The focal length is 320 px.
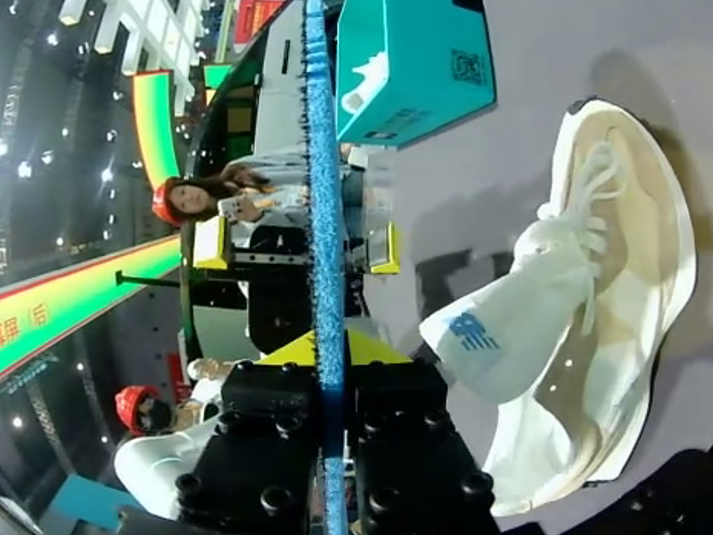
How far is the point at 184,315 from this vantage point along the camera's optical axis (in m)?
2.583

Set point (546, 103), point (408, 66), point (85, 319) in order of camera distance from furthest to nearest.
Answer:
point (85, 319)
point (408, 66)
point (546, 103)

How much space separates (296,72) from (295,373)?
2778mm

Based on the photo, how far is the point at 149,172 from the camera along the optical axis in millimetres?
5368

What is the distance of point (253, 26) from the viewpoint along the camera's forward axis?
514.5 cm

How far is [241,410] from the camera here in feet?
0.239

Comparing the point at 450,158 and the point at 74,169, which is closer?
the point at 450,158

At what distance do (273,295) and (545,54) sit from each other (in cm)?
33.7

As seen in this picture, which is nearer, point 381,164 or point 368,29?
point 368,29

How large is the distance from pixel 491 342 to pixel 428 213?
0.426 metres

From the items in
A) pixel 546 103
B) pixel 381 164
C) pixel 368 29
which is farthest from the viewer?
pixel 381 164

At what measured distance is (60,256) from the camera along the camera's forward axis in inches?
151.14

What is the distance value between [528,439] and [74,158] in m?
6.514

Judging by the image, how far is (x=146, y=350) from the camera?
18.074ft

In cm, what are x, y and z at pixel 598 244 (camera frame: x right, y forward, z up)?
(13.2, 14.1, 0.6)

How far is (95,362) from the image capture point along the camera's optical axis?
459.8 cm

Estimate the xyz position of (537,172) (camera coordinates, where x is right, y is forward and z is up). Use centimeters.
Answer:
(18.1, 27.7, 8.6)

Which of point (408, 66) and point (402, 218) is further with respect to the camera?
point (402, 218)

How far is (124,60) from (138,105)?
1.161 m

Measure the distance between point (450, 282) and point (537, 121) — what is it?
0.268m

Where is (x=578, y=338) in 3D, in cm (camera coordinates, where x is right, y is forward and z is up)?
(11.4, 13.7, -4.1)

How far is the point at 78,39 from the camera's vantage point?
9.995 feet

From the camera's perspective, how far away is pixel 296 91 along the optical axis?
2.331 m
